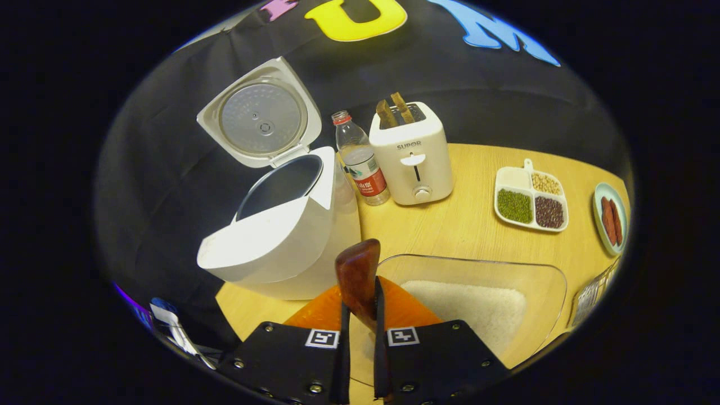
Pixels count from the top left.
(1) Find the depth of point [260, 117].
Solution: 10.6in
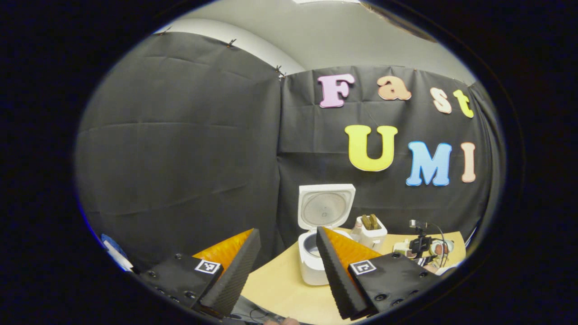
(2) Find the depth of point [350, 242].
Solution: 4.1in
